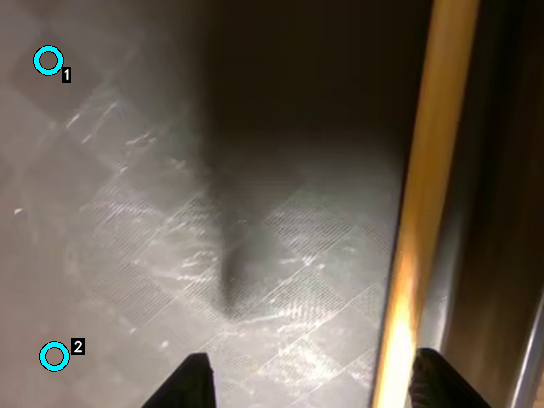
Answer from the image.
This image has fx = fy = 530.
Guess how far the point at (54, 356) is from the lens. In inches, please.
4.7
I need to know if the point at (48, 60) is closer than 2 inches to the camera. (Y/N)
N.
